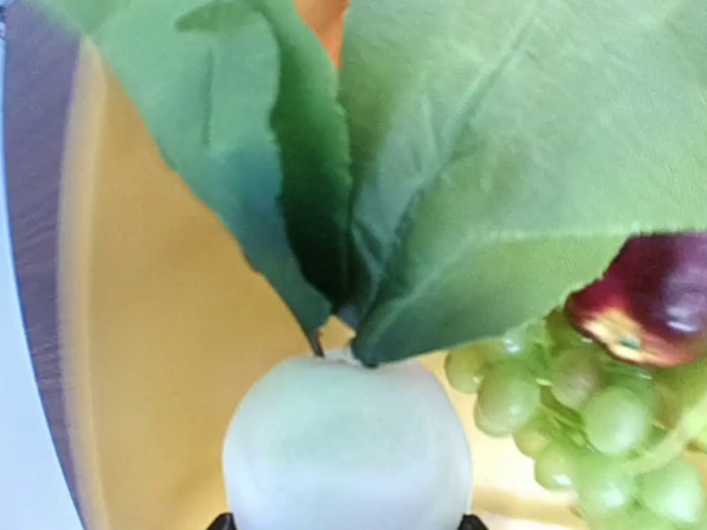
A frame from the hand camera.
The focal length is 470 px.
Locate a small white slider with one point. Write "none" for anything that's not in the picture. none
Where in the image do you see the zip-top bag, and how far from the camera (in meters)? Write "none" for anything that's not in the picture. none
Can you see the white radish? Yes.
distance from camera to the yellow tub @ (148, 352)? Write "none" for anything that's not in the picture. It's about 0.092 metres away.
